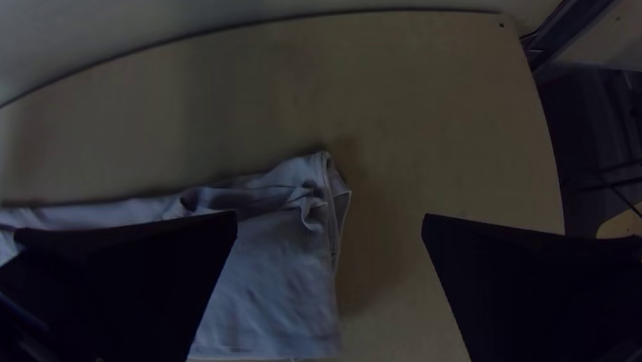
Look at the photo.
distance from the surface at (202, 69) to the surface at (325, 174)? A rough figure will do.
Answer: 19 centimetres.
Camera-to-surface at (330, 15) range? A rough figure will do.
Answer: 31 centimetres.
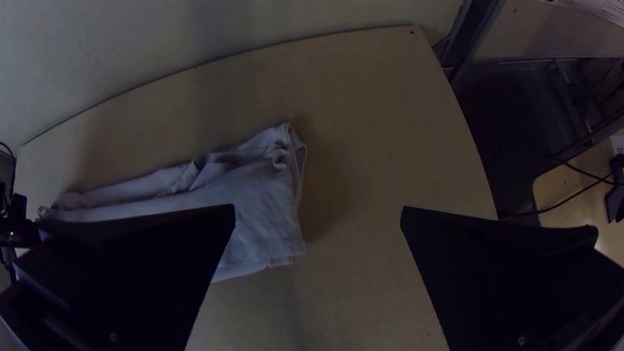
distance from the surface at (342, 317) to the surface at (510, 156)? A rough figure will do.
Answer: 146 centimetres.
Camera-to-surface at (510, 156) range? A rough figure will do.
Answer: 122 centimetres.
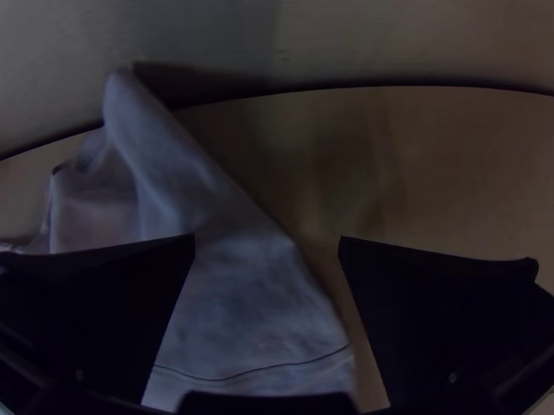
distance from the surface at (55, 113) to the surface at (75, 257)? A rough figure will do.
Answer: 18 centimetres.
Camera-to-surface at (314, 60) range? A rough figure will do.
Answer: 13 centimetres.
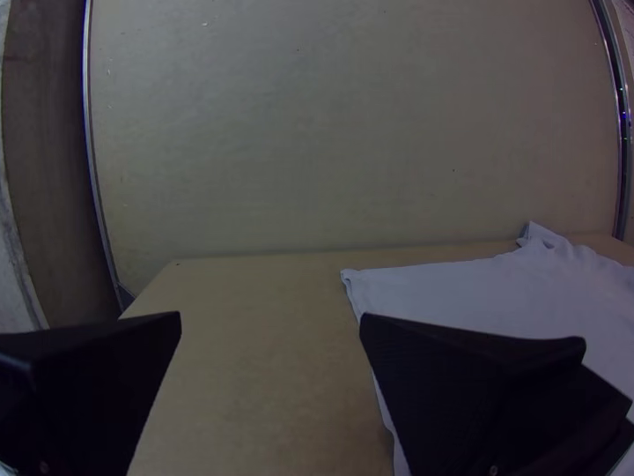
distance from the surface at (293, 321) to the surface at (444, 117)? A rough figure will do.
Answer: 48 centimetres.
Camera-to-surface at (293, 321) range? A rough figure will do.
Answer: 33 centimetres.
